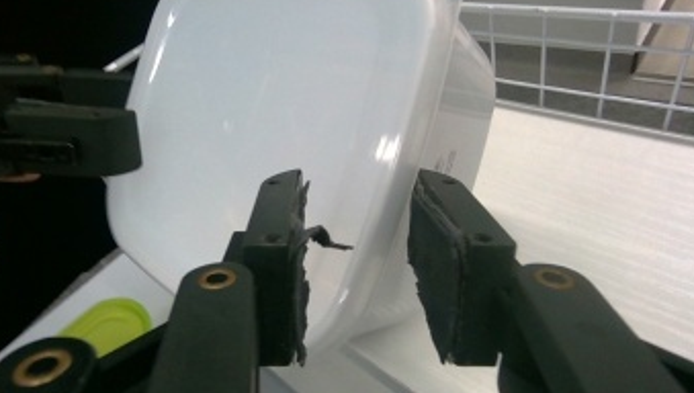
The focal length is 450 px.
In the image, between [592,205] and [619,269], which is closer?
[619,269]

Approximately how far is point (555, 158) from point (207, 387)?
189mm

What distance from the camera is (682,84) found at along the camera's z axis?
1.422 m

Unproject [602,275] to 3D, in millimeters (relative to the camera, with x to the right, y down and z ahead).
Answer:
(87, 27, 158)

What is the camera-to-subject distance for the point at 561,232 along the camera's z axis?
17.4cm

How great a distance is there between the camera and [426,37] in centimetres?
11.9

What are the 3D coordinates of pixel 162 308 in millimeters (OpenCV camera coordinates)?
(-193, 117, 458)

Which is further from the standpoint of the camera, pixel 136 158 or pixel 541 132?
pixel 541 132

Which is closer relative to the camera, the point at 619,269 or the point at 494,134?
the point at 619,269

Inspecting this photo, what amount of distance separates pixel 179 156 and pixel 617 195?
187mm

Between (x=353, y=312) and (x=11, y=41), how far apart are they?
109.5cm

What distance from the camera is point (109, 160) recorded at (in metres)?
0.156

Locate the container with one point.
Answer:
(297,99)

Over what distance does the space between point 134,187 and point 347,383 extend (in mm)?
221

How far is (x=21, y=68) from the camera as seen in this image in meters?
0.183

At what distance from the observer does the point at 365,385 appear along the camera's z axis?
33.8 centimetres

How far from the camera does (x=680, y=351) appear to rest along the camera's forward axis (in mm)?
138

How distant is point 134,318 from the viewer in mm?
379
